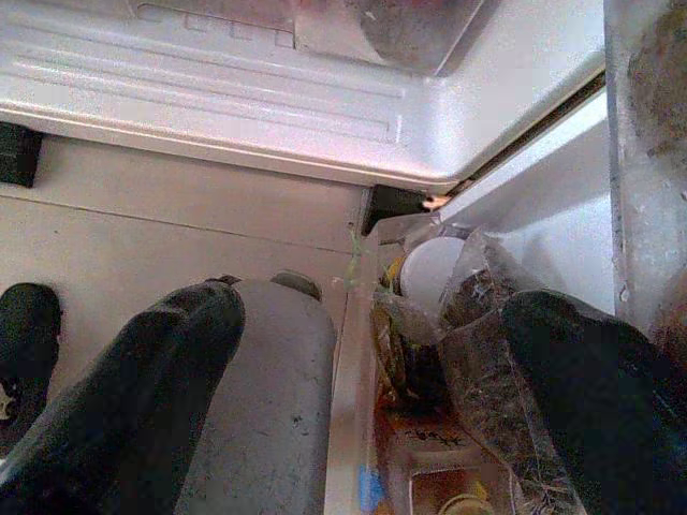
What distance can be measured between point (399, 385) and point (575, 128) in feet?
0.763

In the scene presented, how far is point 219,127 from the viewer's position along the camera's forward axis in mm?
445

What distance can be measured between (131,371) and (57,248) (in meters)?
0.575

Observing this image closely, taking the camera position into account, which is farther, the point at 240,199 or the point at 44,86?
the point at 240,199

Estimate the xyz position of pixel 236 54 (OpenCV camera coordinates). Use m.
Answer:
(-0.111, -0.207, 0.454)

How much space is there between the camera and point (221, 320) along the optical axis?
9.2 centimetres

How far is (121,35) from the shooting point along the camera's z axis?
0.441 m

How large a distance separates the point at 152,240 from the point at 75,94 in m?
0.186

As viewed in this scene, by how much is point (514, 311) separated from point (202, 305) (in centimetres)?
6.7

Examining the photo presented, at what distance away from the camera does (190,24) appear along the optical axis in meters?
0.448

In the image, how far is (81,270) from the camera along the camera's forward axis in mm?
539

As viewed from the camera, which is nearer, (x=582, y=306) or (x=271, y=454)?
(x=582, y=306)

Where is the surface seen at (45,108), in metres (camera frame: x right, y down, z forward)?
(-0.291, -0.140, 0.424)

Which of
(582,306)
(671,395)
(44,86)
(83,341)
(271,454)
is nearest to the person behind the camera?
(671,395)

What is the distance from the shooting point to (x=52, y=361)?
1.709 feet

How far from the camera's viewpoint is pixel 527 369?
0.309ft

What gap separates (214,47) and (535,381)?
0.466 metres

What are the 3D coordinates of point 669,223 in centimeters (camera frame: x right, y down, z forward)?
(6.2, -0.5, 8.3)

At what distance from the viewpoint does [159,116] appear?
438 millimetres

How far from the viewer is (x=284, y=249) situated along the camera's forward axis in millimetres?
559

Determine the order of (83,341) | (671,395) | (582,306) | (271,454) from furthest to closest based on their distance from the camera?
(83,341) > (271,454) > (582,306) > (671,395)

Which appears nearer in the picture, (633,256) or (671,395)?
(671,395)

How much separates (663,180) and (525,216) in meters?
0.268
